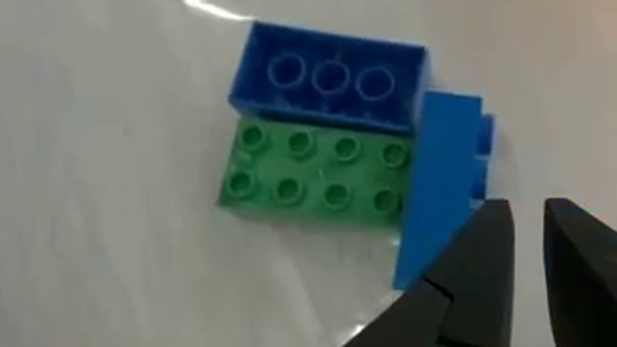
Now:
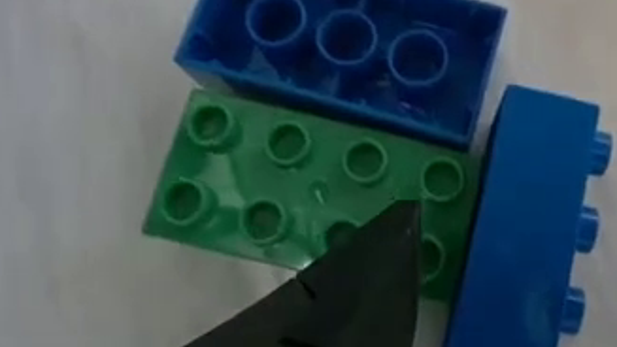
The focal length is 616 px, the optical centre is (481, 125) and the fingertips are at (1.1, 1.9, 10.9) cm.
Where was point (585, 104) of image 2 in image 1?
[473, 98]
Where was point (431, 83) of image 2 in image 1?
[383, 97]
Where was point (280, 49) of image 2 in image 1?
[290, 89]
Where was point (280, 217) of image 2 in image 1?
[298, 187]
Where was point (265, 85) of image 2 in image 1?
[283, 111]
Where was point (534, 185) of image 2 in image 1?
[447, 145]
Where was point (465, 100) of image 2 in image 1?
[404, 105]
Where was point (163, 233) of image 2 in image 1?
[229, 204]
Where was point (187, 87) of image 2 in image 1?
[236, 117]
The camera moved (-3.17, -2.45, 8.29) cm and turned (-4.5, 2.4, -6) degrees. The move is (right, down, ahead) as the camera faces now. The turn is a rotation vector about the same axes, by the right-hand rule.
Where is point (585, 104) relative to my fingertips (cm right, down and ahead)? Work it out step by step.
Match in image 1: (473, 98)
Lens distortion: small
Corrected for the turn = (473, 98) rotated by (4.5, -2.4, 6) degrees = (452, 47)
Disparity in x = 452 - 585 = -133 px
Pixels from centre = 452 - 481 = -29 px
Depth = (focal length * move right - pixels from centre * move ahead) / disparity = (616 * (-3.17) - (-29) * 8.29) / (-133) = (-1952.72 - (-240.41)) / (-133) = -1712.31 / (-133) = 12.9 cm
Right of the camera = (x - centre x) * depth / focal length = (585 - 481) * 12.9 / 616 = 2.2 cm
Down from the camera = (y - centre y) * depth / focal length = (104 - 125) * 12.9 / 616 = -0.4 cm
Offset = (right, down, depth) - fingertips = (2.2, -0.4, 12.9) - (1.1, 1.9, 10.9) = (1.1, -2.3, 2.0) cm
Between the fingers? no
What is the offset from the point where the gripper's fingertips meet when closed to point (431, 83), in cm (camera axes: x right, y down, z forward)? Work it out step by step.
Match in image 1: (383, 97)
Lens distortion: small
Corrected for the turn = (383, 97) rotated by (4.5, -2.4, 6) degrees = (362, 36)
Disparity in x = 362 - 431 = -69 px
Pixels from centre = 362 - 481 = -119 px
Depth = (focal length * move right - pixels from centre * move ahead) / disparity = (616 * (-3.17) - (-119) * 8.29) / (-69) = (-1952.72 - (-986.51)) / (-69) = -966.21 / (-69) = 14.0 cm
Right of the camera = (x - centre x) * depth / focal length = (431 - 481) * 14.0 / 616 = -1.1 cm
Down from the camera = (y - centre y) * depth / focal length = (83 - 125) * 14.0 / 616 = -1.0 cm
Offset = (right, down, depth) - fingertips = (-1.1, -1.0, 14.0) - (1.1, 1.9, 10.9) = (-2.2, -2.9, 3.1) cm
Between the fingers? no
